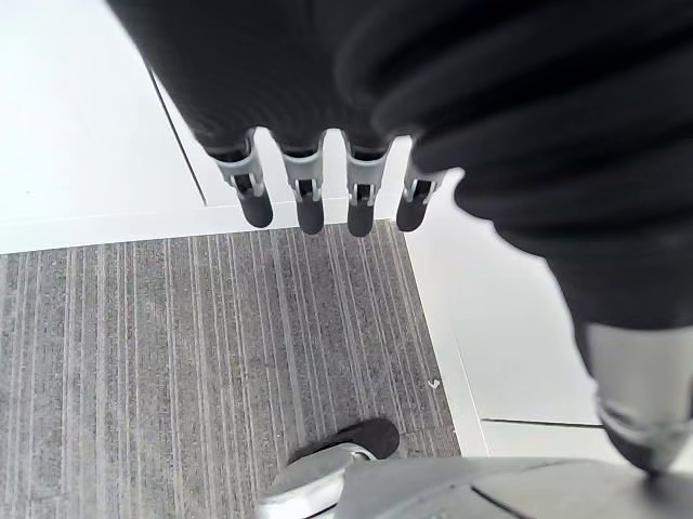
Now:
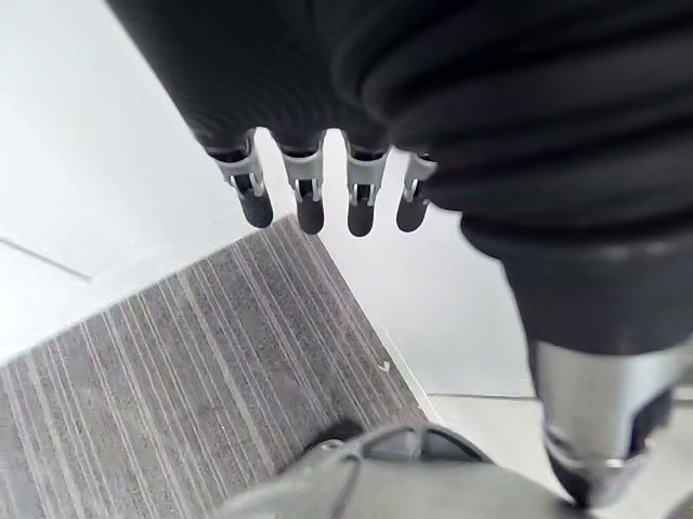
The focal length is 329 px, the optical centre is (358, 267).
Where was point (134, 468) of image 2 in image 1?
[171, 391]
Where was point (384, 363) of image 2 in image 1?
[434, 381]
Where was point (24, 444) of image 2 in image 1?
[65, 331]
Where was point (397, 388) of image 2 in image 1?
[439, 408]
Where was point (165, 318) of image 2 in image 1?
[247, 264]
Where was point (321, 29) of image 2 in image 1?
on the gripper
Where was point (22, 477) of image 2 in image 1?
[49, 362]
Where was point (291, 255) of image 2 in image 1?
[377, 253]
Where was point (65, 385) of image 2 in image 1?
[131, 290]
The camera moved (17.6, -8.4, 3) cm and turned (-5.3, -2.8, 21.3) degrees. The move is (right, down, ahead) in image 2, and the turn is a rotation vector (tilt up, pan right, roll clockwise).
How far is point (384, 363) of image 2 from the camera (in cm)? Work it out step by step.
Match in image 1: (434, 381)
Lens distortion: small
Corrected for the turn = (434, 381) rotated by (5.3, 2.8, -21.3) degrees = (479, 312)
Disparity in x = 479 - 384 = 95 px
Pixels from centre = 479 - 358 = 121 px
Depth = (focal length * move right - pixels from centre * move ahead) / disparity = (329 * 17.6 - 121 * 3) / 95 = (5790.4 - 363) / 95 = 5427.4 / 95 = 57.1 cm
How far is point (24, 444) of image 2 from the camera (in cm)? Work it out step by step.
Match in image 1: (65, 331)
Lens distortion: too large to triangulate
Depth by eye: about 54.6 cm
